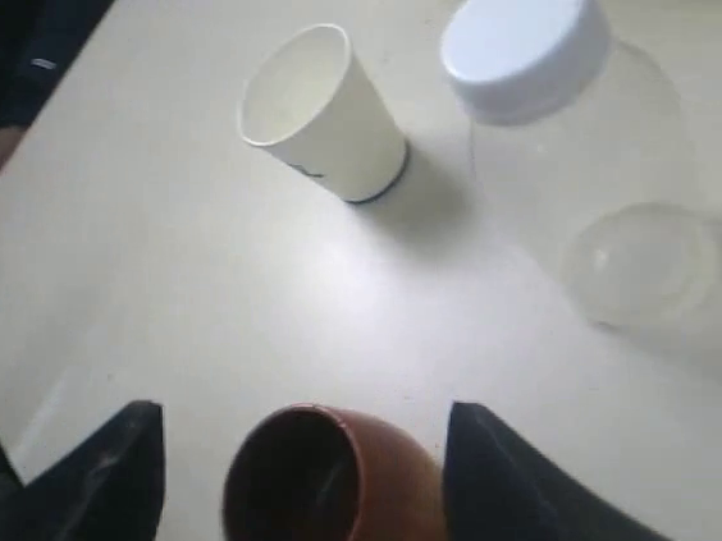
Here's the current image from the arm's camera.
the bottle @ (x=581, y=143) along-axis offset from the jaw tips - 65 millimetres
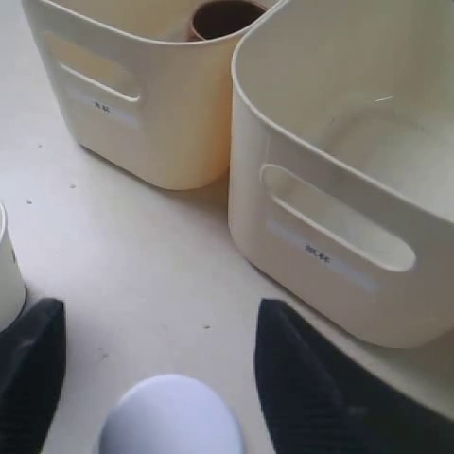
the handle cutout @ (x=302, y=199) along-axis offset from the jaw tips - 235 millimetres
